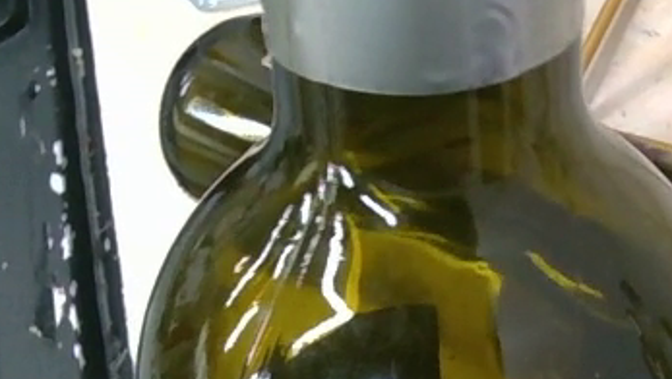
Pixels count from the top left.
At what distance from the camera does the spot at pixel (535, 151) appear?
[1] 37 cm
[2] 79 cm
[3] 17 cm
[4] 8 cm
4
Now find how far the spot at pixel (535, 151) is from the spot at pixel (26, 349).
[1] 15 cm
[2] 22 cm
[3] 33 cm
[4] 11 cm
3
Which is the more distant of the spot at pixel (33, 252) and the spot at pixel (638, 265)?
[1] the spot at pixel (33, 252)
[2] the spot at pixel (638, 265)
1
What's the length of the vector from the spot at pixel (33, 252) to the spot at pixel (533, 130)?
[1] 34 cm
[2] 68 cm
1
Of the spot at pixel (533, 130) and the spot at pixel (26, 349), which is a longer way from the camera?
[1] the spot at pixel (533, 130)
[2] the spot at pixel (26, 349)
2
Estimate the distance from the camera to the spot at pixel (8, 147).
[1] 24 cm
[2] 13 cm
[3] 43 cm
3
